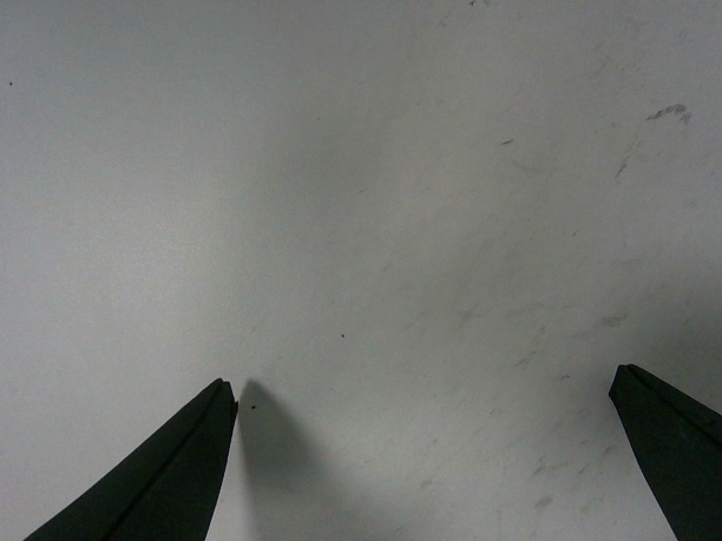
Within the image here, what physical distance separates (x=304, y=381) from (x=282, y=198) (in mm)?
40

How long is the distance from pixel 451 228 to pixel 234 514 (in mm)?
78

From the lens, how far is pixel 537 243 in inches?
3.97

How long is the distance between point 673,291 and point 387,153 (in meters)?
0.068

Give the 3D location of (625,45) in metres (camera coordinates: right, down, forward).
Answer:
(0.059, -0.050, 0.104)

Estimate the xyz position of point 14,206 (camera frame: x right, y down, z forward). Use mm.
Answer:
(-81, -15, 110)

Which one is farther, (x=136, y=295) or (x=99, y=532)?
(x=136, y=295)

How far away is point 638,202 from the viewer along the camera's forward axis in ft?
0.330

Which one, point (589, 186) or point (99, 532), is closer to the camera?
point (99, 532)

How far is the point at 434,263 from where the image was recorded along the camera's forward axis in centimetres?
10.2

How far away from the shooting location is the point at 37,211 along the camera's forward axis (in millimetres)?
110

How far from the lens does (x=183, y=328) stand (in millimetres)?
104

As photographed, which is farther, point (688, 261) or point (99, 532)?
point (688, 261)

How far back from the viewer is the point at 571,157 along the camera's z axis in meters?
0.102

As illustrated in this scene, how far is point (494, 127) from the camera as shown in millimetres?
104

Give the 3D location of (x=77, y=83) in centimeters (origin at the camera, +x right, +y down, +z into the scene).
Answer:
(-6.7, -4.4, 11.2)

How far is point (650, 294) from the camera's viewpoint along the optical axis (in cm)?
9.8

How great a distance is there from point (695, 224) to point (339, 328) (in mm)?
79

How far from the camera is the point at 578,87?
10.4 centimetres

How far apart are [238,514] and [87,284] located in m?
0.062
